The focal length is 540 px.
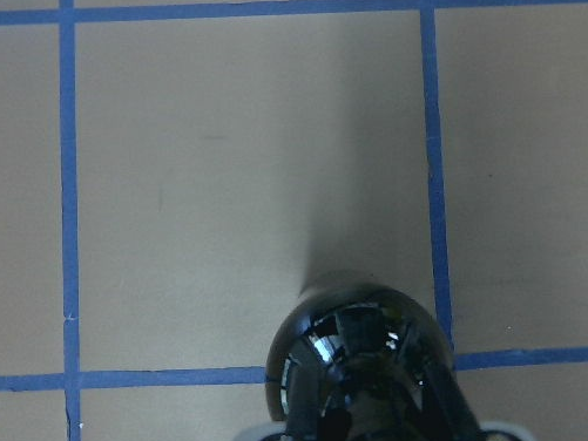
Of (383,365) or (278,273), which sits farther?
(278,273)

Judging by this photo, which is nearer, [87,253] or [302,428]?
[302,428]

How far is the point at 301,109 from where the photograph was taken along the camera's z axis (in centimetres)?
36.0

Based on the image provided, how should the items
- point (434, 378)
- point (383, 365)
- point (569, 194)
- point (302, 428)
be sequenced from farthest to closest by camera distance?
point (569, 194) > point (383, 365) > point (434, 378) > point (302, 428)

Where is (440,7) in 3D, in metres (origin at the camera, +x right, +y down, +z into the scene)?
(0.099, -0.144, 0.356)

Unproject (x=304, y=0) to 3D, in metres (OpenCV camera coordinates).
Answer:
(0.007, -0.148, 0.361)

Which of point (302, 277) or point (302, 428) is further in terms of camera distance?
point (302, 277)

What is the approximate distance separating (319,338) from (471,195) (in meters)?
0.198

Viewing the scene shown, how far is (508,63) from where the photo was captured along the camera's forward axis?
0.353 metres

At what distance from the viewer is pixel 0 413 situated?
1.204 feet

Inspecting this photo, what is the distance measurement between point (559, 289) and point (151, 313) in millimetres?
268

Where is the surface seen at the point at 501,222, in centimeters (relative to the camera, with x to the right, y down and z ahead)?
(13.8, 0.1, 35.2)

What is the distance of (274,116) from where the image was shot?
0.361 m

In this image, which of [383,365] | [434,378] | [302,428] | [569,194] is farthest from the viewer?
[569,194]

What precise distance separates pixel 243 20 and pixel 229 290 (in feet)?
0.591

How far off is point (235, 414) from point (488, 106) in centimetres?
26.3

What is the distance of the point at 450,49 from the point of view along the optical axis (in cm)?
35.6

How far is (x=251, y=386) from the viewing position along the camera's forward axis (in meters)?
0.359

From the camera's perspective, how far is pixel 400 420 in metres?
0.141

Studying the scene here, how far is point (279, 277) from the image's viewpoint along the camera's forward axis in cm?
35.9

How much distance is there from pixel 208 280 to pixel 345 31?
0.623ft

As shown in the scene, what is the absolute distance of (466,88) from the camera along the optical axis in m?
0.355

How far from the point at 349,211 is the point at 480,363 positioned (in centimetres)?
13.1
